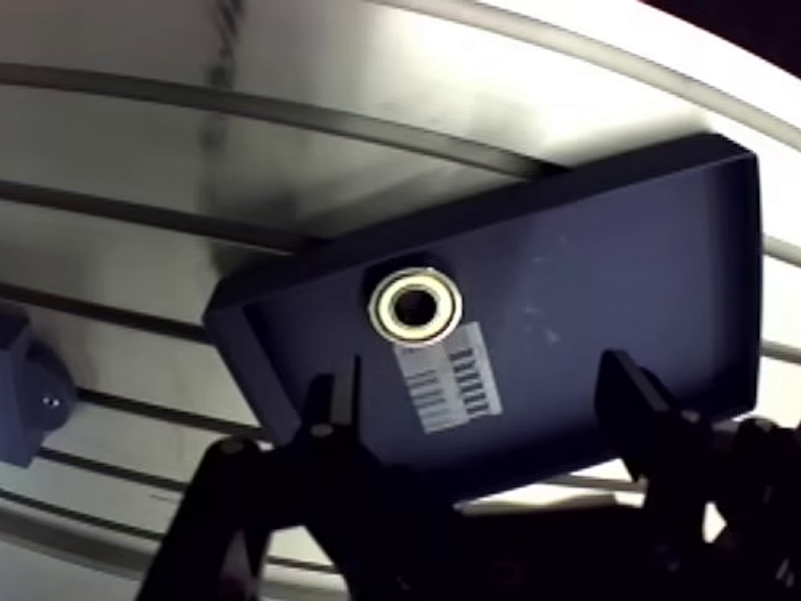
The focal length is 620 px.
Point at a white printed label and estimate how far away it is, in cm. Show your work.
Position in the image: (445, 368)
Edges: (410, 391), (489, 366)
Span in pixels = √((489 − 410)² + (391 − 366)²) = 83 px
True span ≈ 3.5 cm
Depth = focal length × true span ÷ span in pixels = 620 × 3.5 ÷ 83 = 26.1 cm
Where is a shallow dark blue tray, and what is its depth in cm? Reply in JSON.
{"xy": [597, 258], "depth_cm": 23.2}
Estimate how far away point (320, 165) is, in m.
0.218
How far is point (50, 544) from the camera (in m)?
0.323
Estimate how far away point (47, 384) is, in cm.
25.7
